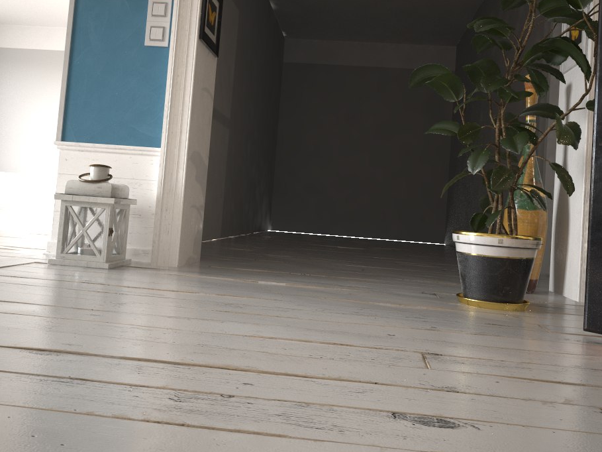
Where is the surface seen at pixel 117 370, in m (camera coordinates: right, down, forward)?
(-0.35, 0.27, 1.14)

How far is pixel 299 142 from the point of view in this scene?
8.96 m

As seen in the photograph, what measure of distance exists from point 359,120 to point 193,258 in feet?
19.9

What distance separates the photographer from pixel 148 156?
3013mm

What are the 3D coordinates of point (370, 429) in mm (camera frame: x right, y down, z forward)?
(108, 313, 933)

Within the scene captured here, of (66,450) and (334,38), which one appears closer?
(66,450)

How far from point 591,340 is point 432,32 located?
7.08 meters

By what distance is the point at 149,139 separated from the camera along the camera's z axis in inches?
119

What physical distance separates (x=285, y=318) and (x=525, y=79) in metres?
1.35

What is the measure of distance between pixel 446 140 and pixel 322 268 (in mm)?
5870

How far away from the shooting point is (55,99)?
30.6 feet

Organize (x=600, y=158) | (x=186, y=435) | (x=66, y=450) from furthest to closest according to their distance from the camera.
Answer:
1. (x=600, y=158)
2. (x=186, y=435)
3. (x=66, y=450)

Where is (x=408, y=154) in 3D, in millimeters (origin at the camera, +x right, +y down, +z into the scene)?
(1635, -1087, 8800)

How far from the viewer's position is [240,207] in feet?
21.8

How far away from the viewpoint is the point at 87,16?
3035mm

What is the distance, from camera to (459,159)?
785 cm

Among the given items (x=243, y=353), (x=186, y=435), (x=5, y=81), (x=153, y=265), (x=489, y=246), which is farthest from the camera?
(x=5, y=81)

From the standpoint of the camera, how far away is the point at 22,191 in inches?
370

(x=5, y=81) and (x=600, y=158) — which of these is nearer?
(x=600, y=158)

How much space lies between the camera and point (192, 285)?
2.38 meters

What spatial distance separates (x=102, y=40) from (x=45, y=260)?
1.16m

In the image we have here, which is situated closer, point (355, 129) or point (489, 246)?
point (489, 246)

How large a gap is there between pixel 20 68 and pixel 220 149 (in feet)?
18.9
